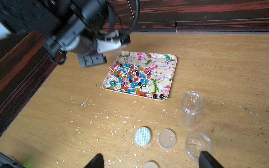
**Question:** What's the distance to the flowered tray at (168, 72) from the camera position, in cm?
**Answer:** about 47.7 cm

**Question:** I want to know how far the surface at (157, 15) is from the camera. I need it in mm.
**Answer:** about 585 mm

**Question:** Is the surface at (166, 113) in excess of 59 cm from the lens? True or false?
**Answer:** false

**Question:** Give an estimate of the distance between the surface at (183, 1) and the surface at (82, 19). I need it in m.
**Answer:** about 0.446 m

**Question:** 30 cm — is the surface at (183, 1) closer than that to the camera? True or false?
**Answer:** false

